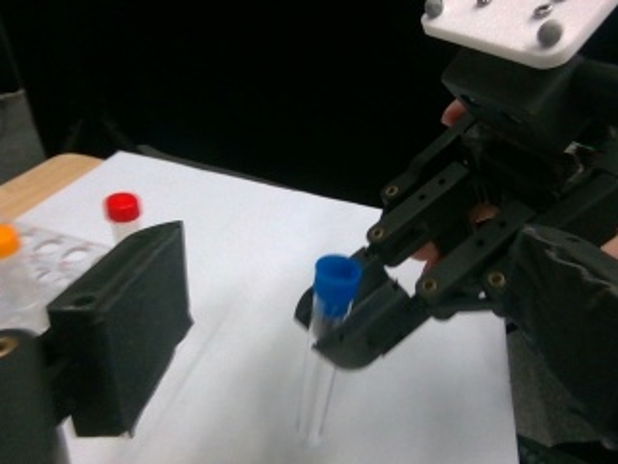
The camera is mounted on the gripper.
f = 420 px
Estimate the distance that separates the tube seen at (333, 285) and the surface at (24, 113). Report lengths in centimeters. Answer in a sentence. A straight line from the tube seen at (333, 285) to the surface at (24, 113) would be 248.5 cm long.
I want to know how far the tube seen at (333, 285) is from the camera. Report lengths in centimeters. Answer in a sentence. In camera coordinates, the tube seen at (333, 285) has a depth of 14.9 cm.
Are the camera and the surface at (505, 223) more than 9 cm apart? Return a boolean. true
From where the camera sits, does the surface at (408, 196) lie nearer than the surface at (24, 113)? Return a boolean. true
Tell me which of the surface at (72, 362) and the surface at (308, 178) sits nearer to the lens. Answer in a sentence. The nearer to the camera, of the surface at (72, 362) and the surface at (308, 178), is the surface at (72, 362).
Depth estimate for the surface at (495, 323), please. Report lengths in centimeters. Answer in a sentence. The range from the camera to the surface at (495, 323) is 37.3 cm.
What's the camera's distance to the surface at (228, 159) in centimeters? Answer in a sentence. The surface at (228, 159) has a depth from the camera of 133.1 cm.
